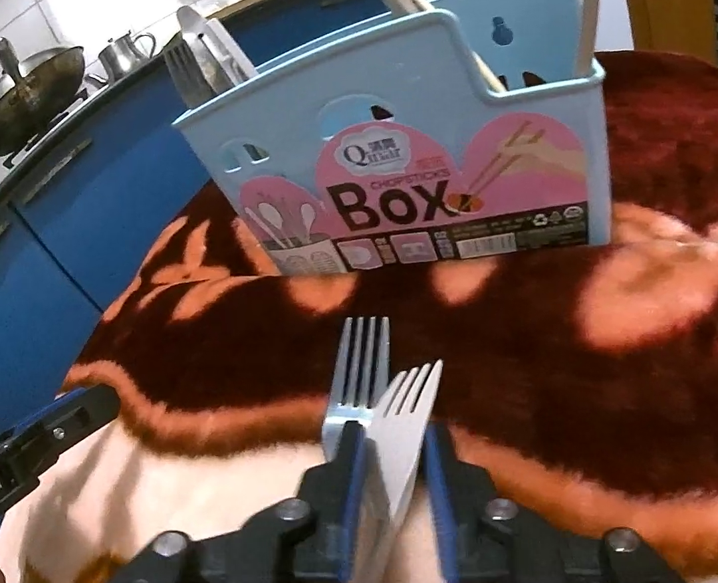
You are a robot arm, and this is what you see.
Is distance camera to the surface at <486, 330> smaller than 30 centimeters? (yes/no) yes
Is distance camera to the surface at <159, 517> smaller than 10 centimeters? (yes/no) no
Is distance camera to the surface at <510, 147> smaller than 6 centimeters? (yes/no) no
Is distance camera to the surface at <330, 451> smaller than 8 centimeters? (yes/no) no
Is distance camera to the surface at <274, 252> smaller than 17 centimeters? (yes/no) no
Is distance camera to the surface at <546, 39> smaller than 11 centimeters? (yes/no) no
